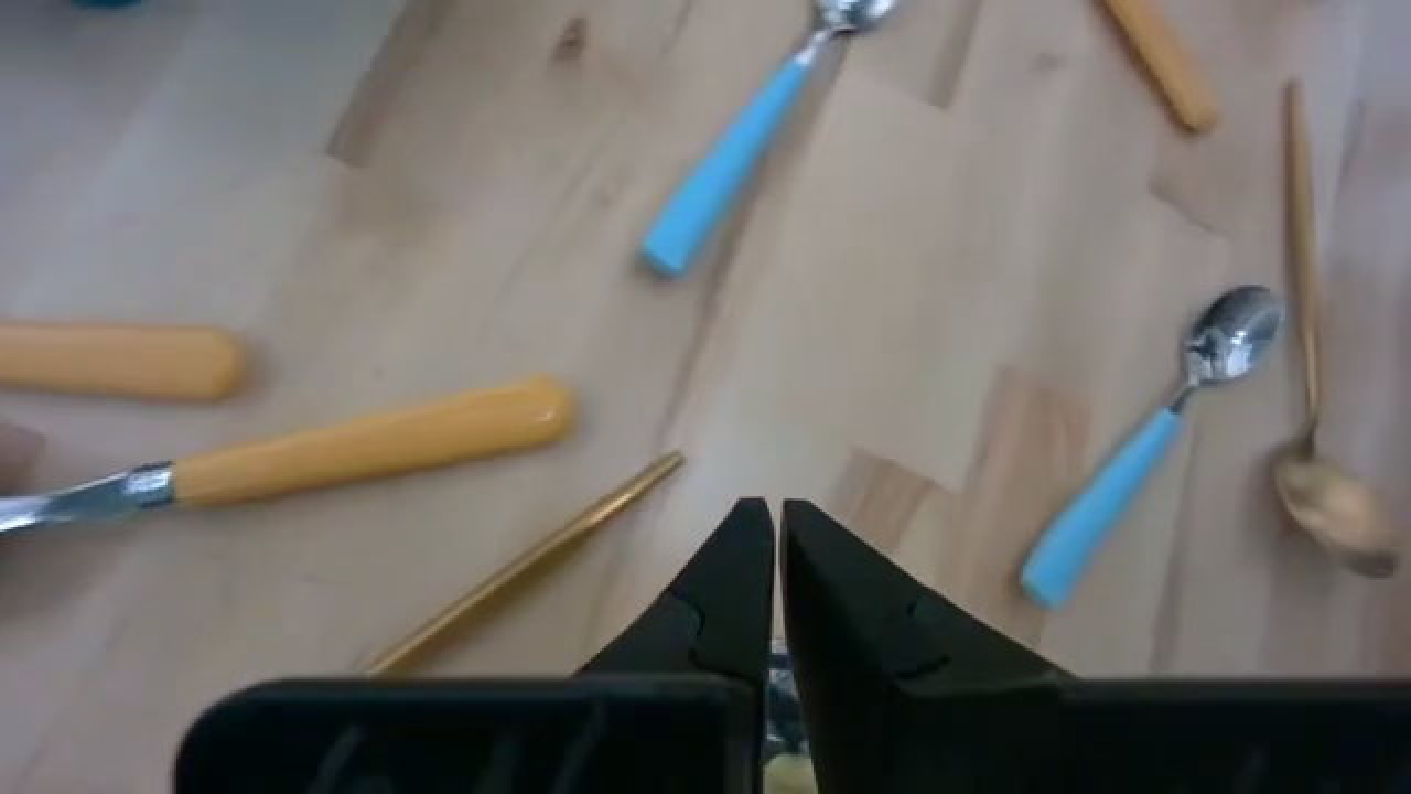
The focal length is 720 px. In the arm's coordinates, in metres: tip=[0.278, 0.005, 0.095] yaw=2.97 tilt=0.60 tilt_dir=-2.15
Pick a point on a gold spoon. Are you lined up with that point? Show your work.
Gold spoon: pixel (1330, 499)
Going straight down, the gripper lands at: (655, 535)
Error right in the picture ≈ 0.237 m
Error up in the picture ≈ 0.012 m
Picture right, in the arm's axes = (cos(yaw), sin(yaw)) = (cos(2.97), sin(2.97)) = (-0.985, 0.171)
Picture up, in the arm's axes = (-sin(yaw), cos(yaw)) = (-0.171, -0.985)
Move = error right × picture right + error up × picture up = 0.237 × (-0.985, 0.171) + 0.012 × (-0.171, -0.985) = (-0.235, 0.029) m
Target = tip + move = (0.278, 0.005) + (-0.235, 0.029) = (0.043, 0.034) m
Distance to move = √((-0.235)² + 0.029²) = 0.237 m
Lined up (within 0.02 m)? 0.237 ≥ 0.02, so no
